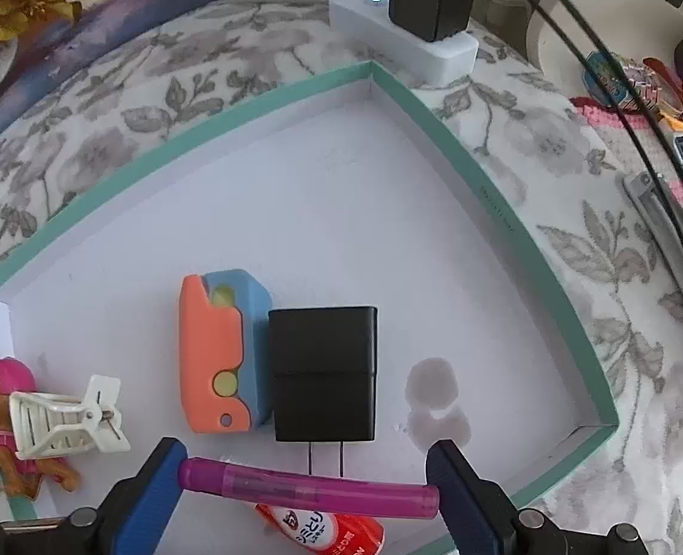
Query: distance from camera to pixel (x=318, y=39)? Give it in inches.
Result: 9.9
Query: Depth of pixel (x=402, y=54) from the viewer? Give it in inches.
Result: 9.0
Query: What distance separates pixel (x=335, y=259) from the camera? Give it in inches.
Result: 7.1
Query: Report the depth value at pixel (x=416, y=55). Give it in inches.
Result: 8.7
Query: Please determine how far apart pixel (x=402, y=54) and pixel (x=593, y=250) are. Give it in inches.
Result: 7.1
